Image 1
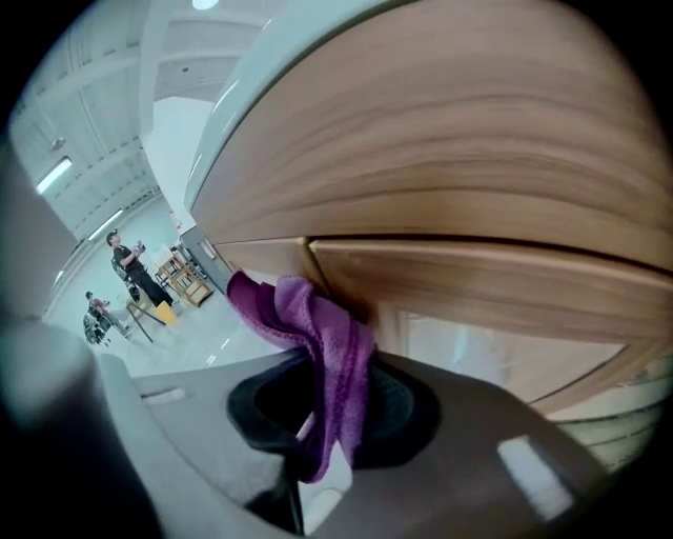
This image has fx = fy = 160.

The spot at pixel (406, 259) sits 7.5 cm from the camera.
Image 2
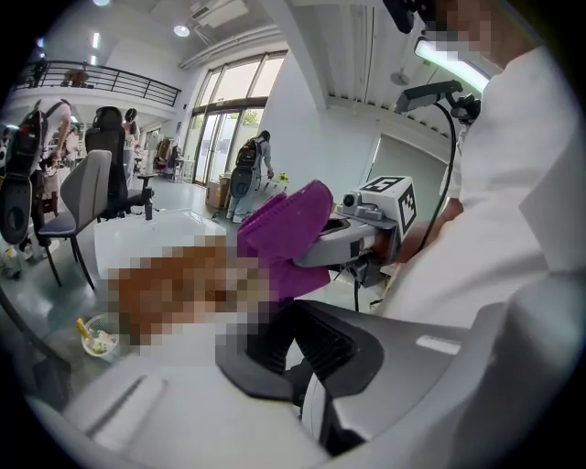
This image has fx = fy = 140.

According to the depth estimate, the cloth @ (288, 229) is 11.5 cm from the camera.
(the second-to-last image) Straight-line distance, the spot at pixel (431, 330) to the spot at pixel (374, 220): 9.0 cm.
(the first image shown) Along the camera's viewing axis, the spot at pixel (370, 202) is 6.8 cm out.
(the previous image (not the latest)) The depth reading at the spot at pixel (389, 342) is 14.3 cm.
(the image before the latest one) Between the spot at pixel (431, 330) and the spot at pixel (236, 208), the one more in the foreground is the spot at pixel (431, 330).
